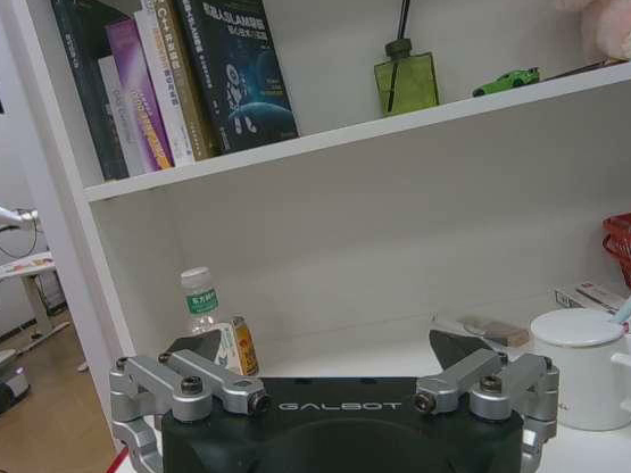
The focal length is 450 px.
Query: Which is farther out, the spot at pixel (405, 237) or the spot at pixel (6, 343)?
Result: spot at pixel (6, 343)
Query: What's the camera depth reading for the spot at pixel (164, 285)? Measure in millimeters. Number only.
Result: 709
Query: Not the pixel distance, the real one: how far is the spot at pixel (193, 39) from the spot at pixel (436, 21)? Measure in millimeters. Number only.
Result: 379
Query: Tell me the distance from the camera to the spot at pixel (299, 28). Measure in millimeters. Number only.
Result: 708
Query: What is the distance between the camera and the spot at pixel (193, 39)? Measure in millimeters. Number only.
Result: 549
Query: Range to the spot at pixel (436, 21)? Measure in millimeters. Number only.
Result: 694
